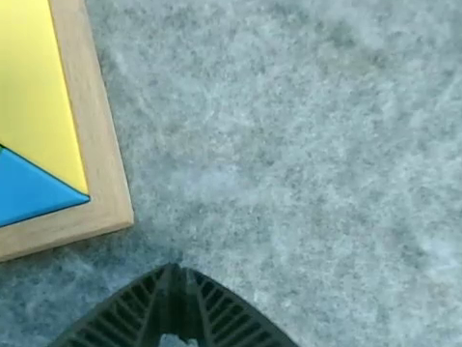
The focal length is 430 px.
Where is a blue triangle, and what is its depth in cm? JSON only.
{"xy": [15, 193], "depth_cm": 13.6}
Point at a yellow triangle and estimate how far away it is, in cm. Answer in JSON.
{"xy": [0, 82], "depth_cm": 14.1}
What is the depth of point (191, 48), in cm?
14.4
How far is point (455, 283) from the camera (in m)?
0.124
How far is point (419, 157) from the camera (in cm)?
13.0
